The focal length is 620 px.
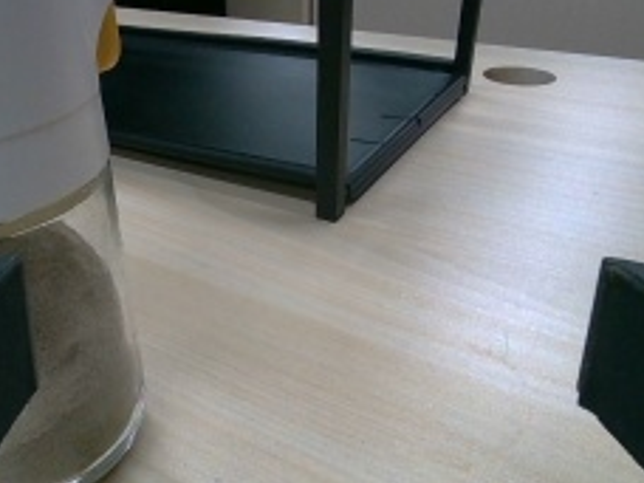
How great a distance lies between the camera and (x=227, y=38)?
0.464m

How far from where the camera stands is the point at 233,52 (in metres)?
0.448

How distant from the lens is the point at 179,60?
0.431 meters

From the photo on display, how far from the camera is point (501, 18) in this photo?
145.8 centimetres

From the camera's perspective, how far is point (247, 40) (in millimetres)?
460

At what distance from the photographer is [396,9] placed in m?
1.577

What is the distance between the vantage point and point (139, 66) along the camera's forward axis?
41.5cm

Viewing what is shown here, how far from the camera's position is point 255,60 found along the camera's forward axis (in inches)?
17.20

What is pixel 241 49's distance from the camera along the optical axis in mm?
458
